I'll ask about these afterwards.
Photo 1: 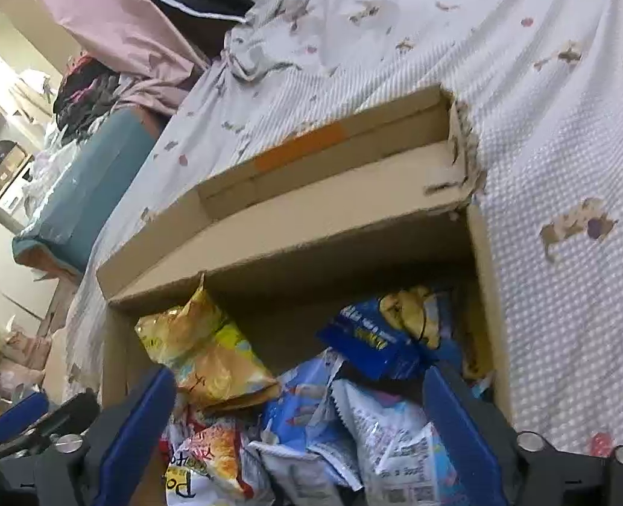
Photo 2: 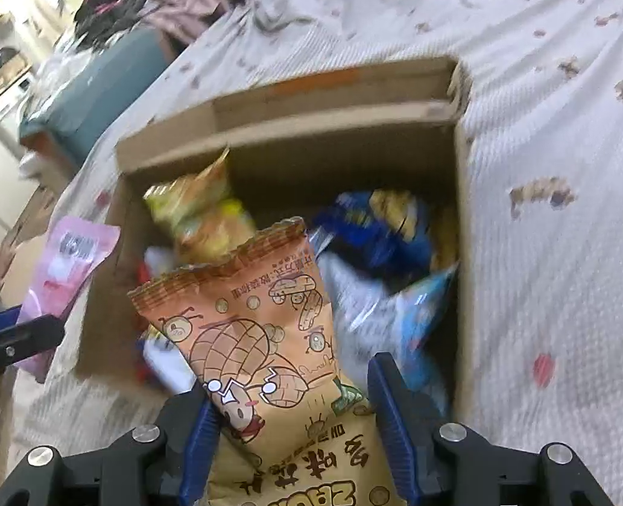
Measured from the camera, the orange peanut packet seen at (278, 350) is 104mm away.
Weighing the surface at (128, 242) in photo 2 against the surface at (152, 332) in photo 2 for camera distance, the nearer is the surface at (152, 332) in photo 2.
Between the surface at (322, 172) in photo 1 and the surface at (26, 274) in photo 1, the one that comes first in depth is the surface at (322, 172) in photo 1.
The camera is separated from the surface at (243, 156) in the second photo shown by 258mm.
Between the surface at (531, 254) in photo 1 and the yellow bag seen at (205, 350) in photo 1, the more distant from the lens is the surface at (531, 254) in photo 1.
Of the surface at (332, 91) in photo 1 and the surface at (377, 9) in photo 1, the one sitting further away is the surface at (377, 9) in photo 1.
